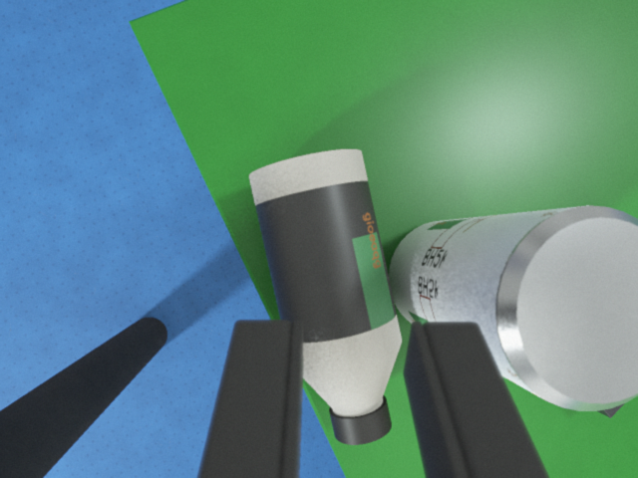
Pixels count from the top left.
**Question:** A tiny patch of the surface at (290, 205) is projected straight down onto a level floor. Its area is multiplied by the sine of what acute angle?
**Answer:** ~61°

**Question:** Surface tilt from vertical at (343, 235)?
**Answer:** ~78°

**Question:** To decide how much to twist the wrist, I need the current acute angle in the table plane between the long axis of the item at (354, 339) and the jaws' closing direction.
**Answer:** ~77°

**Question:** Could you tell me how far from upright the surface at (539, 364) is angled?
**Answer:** ~89°

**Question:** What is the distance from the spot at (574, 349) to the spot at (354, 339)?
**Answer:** ~8.5 centimeters

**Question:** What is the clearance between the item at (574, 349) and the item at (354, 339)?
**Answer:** ~0.7 centimeters

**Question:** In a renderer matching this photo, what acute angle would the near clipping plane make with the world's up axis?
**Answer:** ~82°

